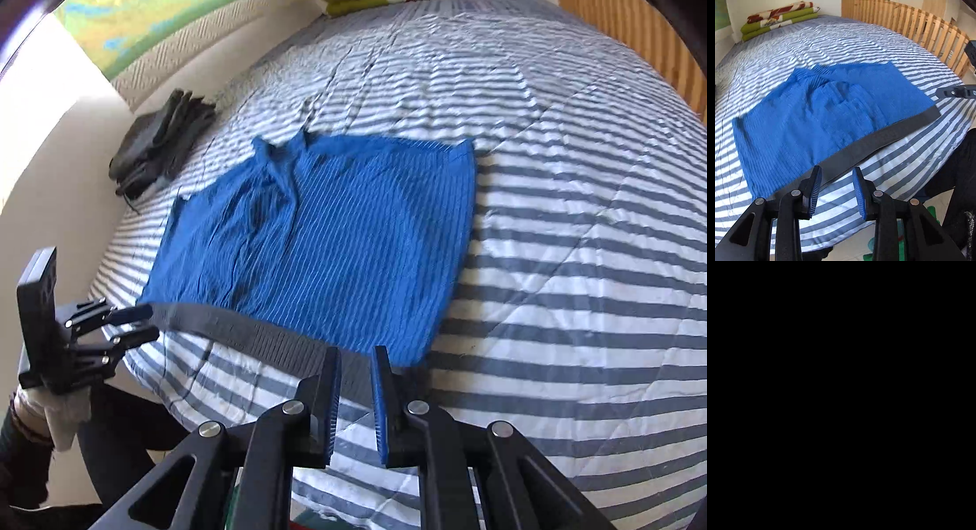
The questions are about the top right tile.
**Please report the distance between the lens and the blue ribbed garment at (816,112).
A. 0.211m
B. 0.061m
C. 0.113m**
A

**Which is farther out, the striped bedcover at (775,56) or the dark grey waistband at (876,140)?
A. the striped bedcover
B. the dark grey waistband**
A

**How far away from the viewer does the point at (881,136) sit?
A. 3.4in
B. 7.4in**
B

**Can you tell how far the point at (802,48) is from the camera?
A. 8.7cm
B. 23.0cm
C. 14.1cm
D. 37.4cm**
D

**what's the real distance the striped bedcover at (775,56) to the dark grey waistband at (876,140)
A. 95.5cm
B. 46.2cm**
B

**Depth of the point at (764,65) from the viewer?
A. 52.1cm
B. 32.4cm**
B

